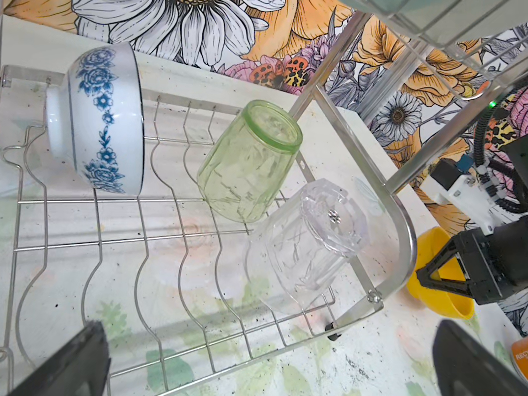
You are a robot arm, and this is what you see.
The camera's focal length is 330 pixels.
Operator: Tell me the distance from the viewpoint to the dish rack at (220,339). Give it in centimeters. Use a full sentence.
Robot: Along the camera's viewing axis, the dish rack at (220,339) is 29.6 centimeters out.
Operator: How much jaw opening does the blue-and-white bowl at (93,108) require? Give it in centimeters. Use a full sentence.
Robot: The breadth of the blue-and-white bowl at (93,108) is about 6.8 centimeters.
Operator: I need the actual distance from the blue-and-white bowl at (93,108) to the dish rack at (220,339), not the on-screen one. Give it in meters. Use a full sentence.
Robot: The 3D distance between the blue-and-white bowl at (93,108) and the dish rack at (220,339) comes to 0.211 meters.
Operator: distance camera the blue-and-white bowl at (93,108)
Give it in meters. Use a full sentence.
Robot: The blue-and-white bowl at (93,108) is at a depth of 0.220 meters.
